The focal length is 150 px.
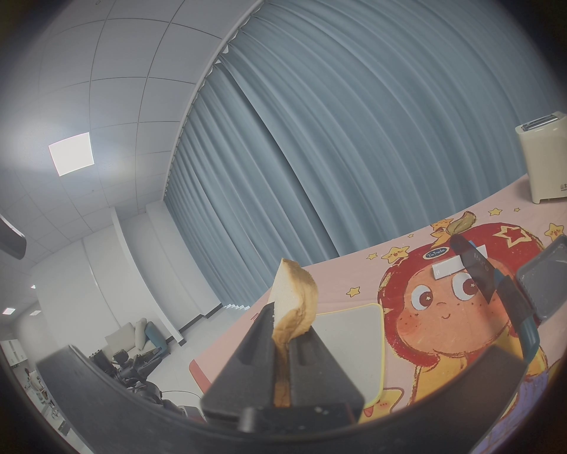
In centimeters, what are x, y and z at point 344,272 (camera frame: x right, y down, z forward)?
(19.3, 14.4, 45.0)

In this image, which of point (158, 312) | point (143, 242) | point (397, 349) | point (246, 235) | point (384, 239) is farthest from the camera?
point (143, 242)

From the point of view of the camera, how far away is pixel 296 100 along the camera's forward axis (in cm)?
89.8

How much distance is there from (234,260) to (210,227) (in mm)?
596

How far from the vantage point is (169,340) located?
7.554ft

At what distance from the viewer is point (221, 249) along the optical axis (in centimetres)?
211.1

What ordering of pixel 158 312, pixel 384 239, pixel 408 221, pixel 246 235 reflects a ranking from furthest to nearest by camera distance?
pixel 158 312 > pixel 246 235 > pixel 384 239 > pixel 408 221

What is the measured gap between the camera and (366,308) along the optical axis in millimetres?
264

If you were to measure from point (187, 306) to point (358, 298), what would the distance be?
3.814m

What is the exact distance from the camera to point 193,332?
7.870ft

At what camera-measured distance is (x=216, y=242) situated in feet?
6.980

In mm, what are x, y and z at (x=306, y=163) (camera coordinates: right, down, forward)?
(171, -444, 1026)

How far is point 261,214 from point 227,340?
1.152 m

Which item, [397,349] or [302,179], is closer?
[397,349]

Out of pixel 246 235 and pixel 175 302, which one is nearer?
pixel 246 235

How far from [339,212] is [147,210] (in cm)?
393.0

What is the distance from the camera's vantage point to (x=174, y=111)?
1.416 metres

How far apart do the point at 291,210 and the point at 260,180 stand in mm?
385

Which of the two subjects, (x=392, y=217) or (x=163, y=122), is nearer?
(x=392, y=217)

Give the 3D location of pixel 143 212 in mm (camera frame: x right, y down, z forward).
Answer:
(-3367, -360, 2911)

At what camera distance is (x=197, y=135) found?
5.228 feet

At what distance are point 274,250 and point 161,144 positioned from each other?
231.3cm

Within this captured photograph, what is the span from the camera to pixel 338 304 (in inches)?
13.01
